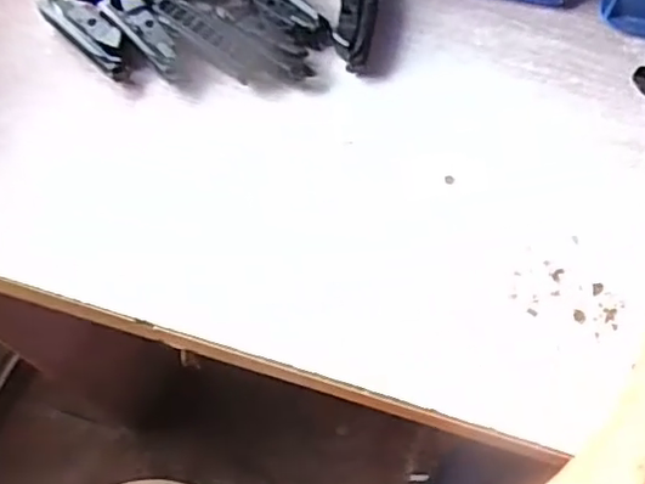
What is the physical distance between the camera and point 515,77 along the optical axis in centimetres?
45.9

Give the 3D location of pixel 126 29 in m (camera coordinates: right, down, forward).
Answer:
(-0.116, -0.130, 0.487)

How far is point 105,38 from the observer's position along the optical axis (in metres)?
0.486

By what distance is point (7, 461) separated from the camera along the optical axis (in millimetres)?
1165

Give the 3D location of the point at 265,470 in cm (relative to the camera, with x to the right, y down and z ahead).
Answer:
(-8.4, 36.3, 115.0)

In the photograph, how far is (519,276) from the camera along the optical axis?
0.395 metres

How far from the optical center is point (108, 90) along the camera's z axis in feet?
1.612

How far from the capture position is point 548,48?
0.467 meters

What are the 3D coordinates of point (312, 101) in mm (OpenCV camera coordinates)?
(-2, -87, 468)

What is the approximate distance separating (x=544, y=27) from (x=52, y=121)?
32.0cm

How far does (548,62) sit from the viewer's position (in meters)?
0.462

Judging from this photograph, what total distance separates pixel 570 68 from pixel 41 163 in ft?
1.099

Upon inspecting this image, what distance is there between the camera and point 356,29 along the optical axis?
46.6 centimetres

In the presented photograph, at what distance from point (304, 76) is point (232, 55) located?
0.148ft

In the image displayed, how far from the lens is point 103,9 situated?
497mm
